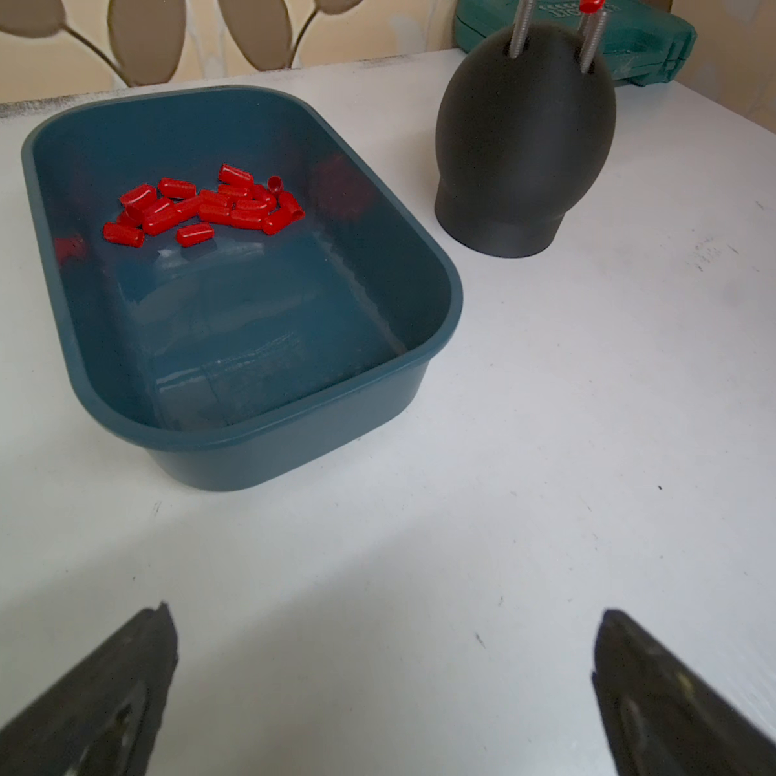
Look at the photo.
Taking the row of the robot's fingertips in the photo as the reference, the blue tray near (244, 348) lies above it.
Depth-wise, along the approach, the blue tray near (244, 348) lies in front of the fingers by 17 centimetres.
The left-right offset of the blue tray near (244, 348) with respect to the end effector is 8 centimetres left.
